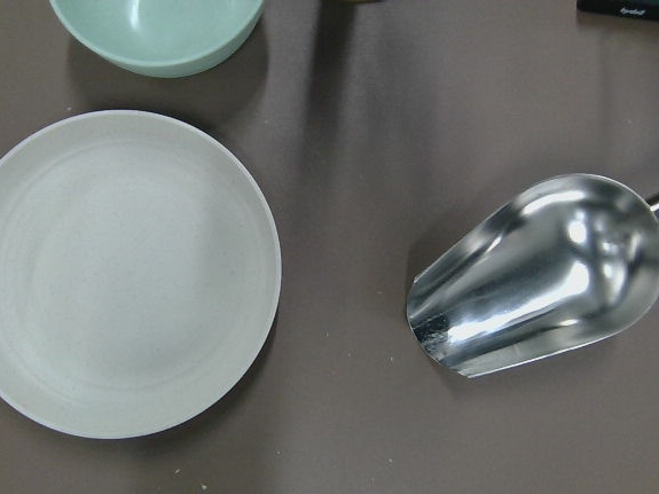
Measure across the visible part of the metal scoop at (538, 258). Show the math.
Physical span ≈ 9.7 cm
Opposite edges: (519, 195), (566, 350)
Span in the image = √((566 − 519)² + (350 − 195)²) = 162 px
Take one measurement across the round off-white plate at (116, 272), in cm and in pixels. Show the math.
Physical span ≈ 20.1 cm
Opposite edges: (115, 111), (115, 437)
Span in the image = 437 − 111 = 326 px
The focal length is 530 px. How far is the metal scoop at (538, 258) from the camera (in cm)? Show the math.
Distance = focal length × physical span ÷ span in the image = 530 × 9.7 ÷ 162 = 31.7 cm
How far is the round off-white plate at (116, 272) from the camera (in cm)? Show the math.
Distance = focal length × physical span ÷ span in the image = 530 × 20.1 ÷ 326 = 32.7 cm
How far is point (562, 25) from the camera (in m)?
0.359
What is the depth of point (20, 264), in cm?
33.9
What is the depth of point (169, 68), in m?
0.310
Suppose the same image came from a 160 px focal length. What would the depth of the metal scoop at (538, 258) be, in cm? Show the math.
Distance = focal length × physical span ÷ span in the image = 160 × 9.7 ÷ 162 = 9.6 cm
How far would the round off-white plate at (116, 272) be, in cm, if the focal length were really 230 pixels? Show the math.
Distance = focal length × physical span ÷ span in the image = 230 × 20.1 ÷ 326 = 14.2 cm
